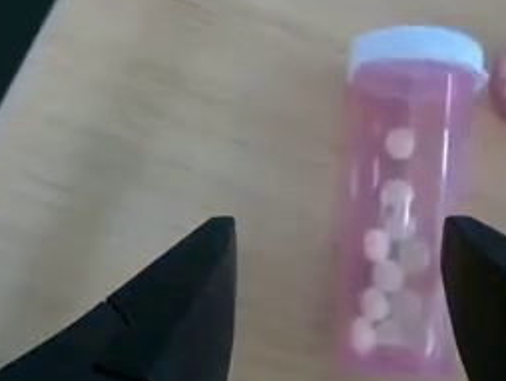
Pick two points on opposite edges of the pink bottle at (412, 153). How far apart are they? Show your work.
Physical size ≈ 7.1 cm
Opposite edges: (401, 374), (419, 27)
Size in pixels = √((419 − 401)² + (374 − 27)²) = 347 px
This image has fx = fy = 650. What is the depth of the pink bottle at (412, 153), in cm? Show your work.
Depth = focal length × physical size ÷ size in pixels = 650 × 7.1 ÷ 347 = 13.3 cm
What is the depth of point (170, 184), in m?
0.143
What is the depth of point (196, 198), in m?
0.143
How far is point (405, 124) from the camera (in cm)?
14.0
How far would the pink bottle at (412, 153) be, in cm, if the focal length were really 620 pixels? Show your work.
Depth = focal length × physical size ÷ size in pixels = 620 × 7.1 ÷ 347 = 12.7 cm
